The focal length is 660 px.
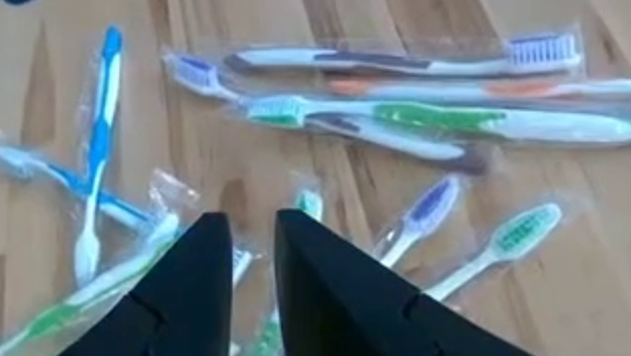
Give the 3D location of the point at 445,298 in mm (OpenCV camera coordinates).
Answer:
(54, 51, 300)

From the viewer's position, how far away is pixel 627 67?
0.316 metres

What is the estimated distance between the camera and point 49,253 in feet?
1.231

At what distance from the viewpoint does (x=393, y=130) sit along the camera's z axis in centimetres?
32.9

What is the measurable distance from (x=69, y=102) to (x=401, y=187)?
0.231 meters

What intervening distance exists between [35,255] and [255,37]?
0.187 m

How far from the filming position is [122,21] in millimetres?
435

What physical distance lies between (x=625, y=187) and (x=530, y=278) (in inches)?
2.13

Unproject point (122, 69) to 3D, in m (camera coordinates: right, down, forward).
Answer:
(-0.127, -0.071, 0.416)

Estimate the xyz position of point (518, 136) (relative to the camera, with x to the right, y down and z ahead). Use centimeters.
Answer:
(8.8, -1.9, 31.1)

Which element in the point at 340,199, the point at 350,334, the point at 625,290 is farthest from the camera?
the point at 340,199

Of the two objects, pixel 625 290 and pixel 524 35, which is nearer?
pixel 625 290

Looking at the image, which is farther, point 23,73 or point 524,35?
point 23,73

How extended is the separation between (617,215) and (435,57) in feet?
0.361

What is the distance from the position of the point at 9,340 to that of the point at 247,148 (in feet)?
0.572

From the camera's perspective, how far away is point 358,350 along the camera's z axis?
0.228 ft

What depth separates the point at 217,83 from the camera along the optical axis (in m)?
0.378

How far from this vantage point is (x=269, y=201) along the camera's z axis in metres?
0.344

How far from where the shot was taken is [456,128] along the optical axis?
319 mm

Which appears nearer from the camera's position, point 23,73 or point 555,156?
point 555,156

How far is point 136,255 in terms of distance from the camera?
33.5 centimetres

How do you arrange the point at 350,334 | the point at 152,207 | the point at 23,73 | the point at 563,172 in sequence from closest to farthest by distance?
the point at 350,334 → the point at 563,172 → the point at 152,207 → the point at 23,73

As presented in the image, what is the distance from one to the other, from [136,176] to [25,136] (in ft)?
0.346
